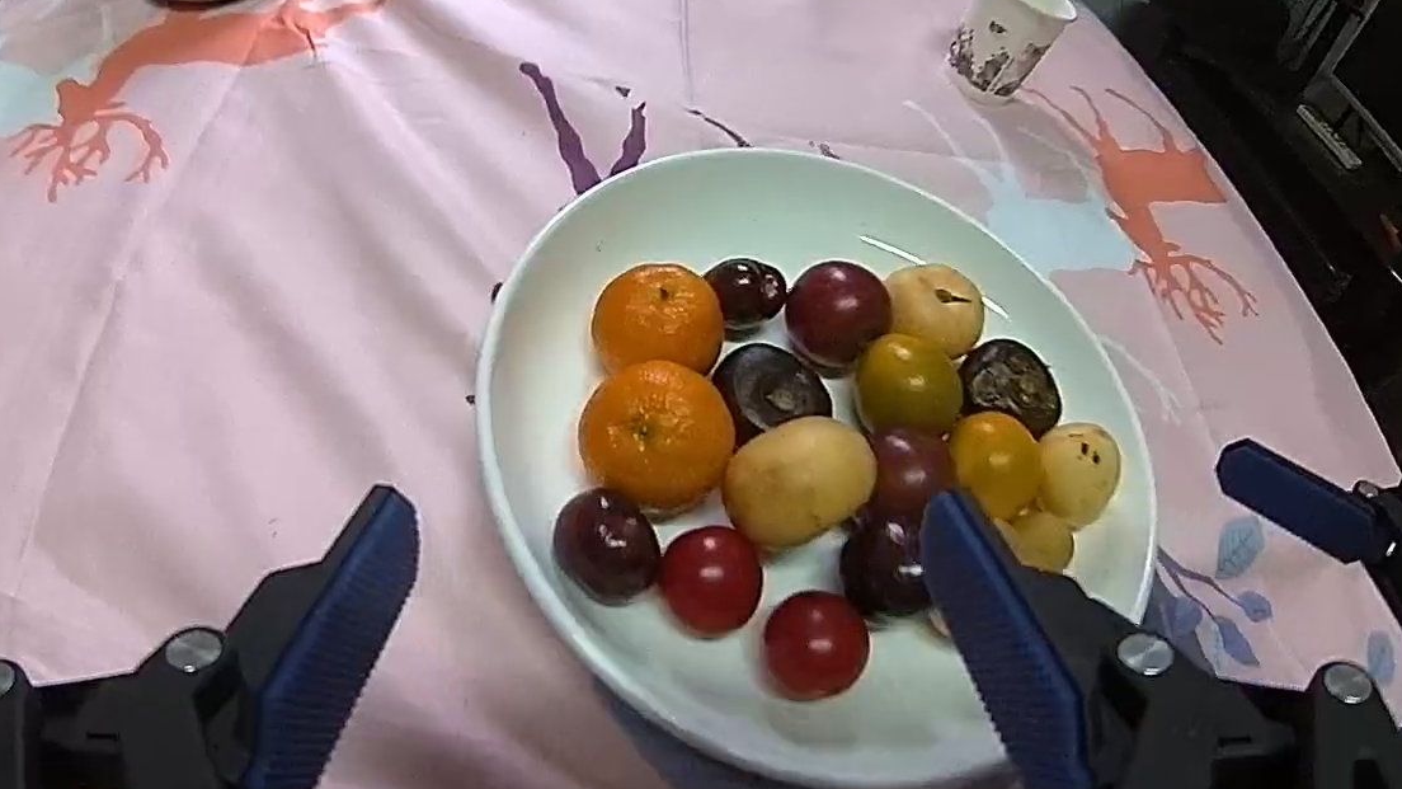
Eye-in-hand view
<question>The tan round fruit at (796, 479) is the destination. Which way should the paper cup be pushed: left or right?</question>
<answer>left</answer>
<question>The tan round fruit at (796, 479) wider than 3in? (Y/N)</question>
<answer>N</answer>
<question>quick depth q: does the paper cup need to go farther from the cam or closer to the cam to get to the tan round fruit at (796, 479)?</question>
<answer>closer</answer>
